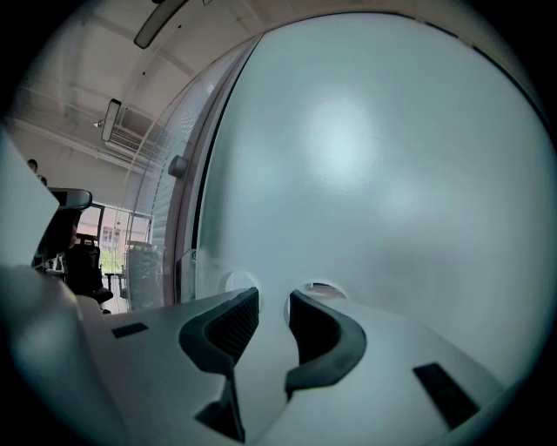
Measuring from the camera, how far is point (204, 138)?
0.509 feet

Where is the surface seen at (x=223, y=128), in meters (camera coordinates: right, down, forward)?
(-0.089, -0.154, 0.180)

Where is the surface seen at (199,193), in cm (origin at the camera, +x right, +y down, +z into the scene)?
(-10.0, -3.7, 15.2)

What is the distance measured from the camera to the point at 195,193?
0.475ft

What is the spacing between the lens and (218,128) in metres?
0.178

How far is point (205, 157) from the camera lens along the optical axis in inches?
6.21

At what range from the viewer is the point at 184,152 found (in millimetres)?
169

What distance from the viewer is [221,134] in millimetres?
178

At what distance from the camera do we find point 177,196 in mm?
151

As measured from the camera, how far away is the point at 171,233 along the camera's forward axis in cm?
14.3

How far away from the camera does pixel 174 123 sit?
14.39 inches
